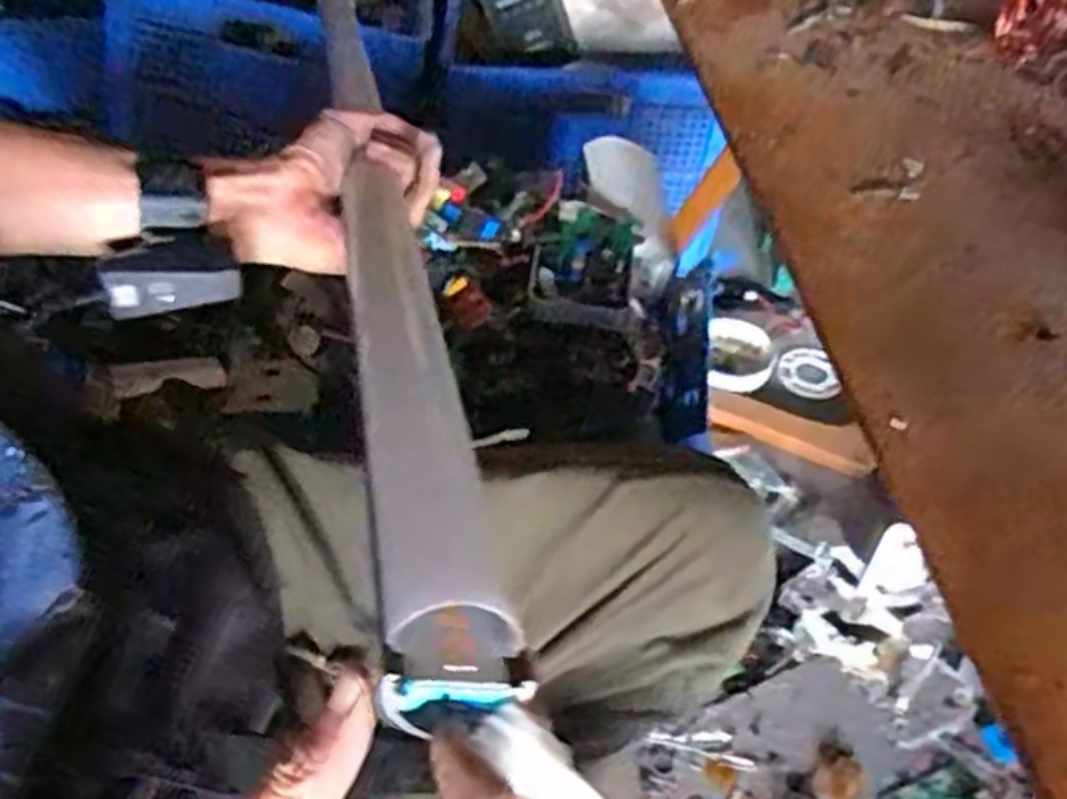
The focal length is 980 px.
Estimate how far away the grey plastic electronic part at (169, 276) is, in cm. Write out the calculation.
Edges: (100, 288), (236, 261)
Real size ~ 7.0 cm
Apparent size = sqrt((236 - 100)**2 + (288 - 261)**2) = 139 px
Depth = focal length * real size / apparent size = 980 * 7.0 / 139 = 49.4 cm
